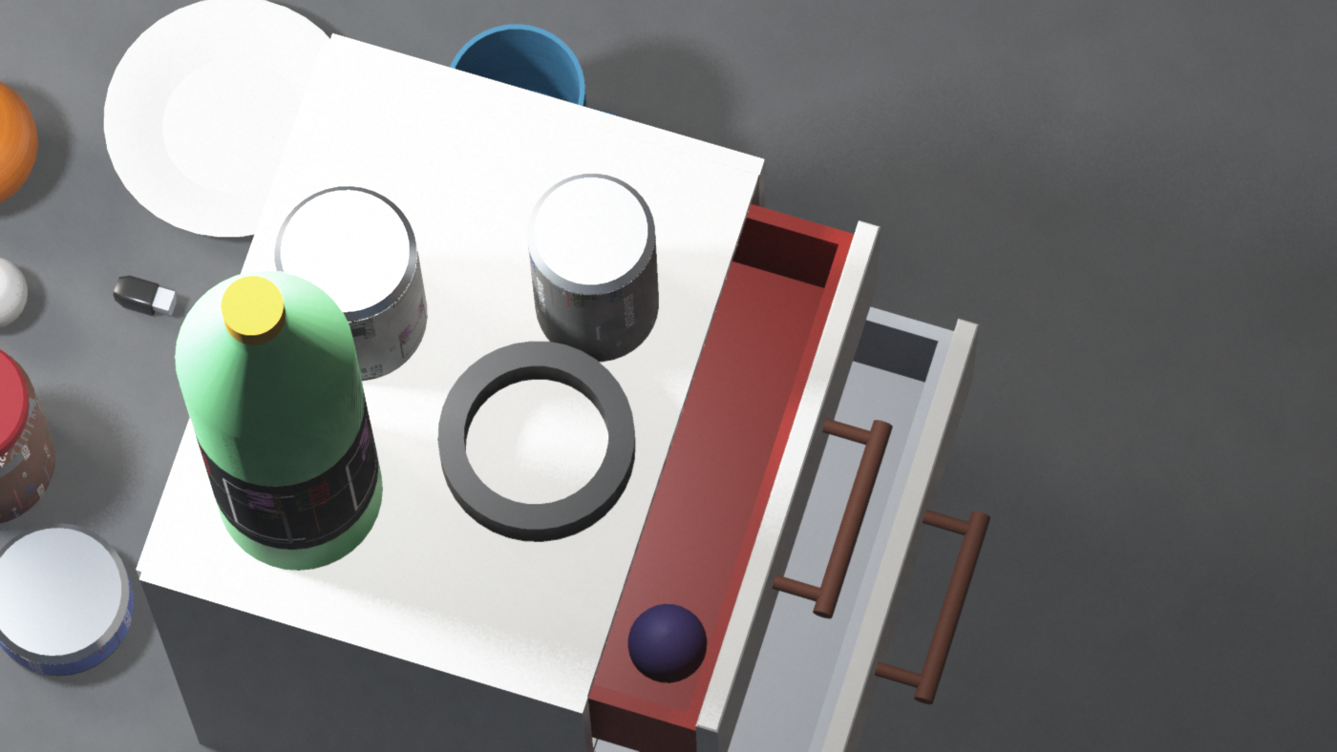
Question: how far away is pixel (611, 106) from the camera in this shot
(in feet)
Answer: Pixel (611, 106) sits about 12 ft away.

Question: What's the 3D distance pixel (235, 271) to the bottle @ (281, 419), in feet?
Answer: About 2 ft apart.

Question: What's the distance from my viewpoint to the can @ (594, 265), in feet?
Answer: 10 ft.

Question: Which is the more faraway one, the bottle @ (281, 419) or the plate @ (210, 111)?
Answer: The plate is more distant.

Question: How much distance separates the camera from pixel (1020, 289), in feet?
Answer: I'd say 12 ft.

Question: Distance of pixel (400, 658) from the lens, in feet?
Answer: Approximately 10 ft.

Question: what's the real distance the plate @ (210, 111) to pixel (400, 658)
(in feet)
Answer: Roughly 2 ft.

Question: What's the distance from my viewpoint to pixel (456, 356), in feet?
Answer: Looks like 10 ft.

